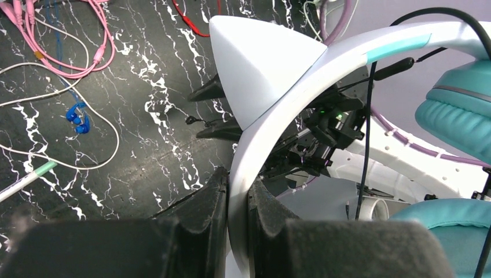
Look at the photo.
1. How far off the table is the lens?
20.4in
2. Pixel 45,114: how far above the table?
0.0in
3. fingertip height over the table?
15.4in
